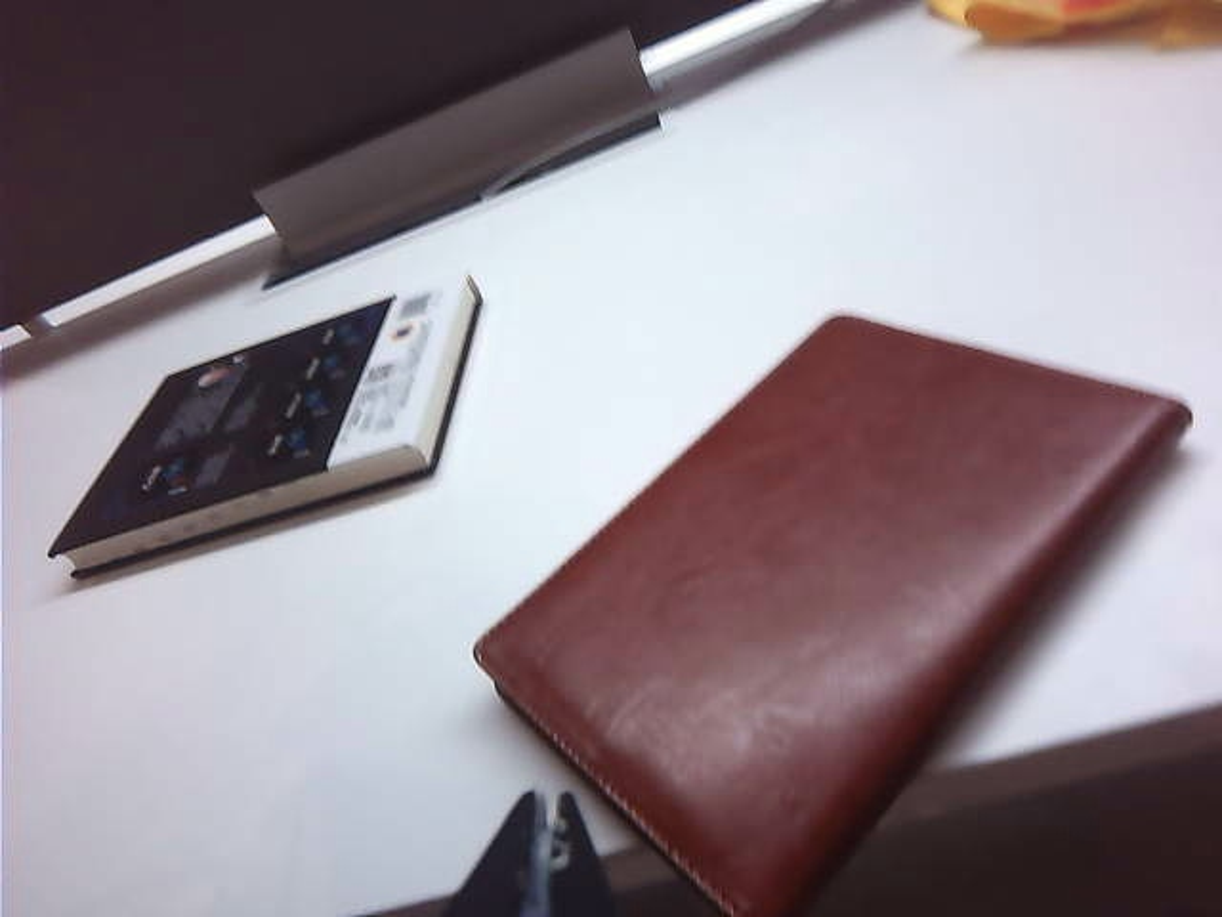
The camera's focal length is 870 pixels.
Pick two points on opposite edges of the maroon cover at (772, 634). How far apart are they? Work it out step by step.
Physical size ≈ 21.1 cm
Edge pixels: (612, 799), (1036, 366)
Size in pixels = sqrt((1036 - 612)^2 + (799 - 366)^2) = 606 px
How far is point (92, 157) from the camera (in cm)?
79.2
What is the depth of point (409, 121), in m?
0.773
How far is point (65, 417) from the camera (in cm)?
71.9
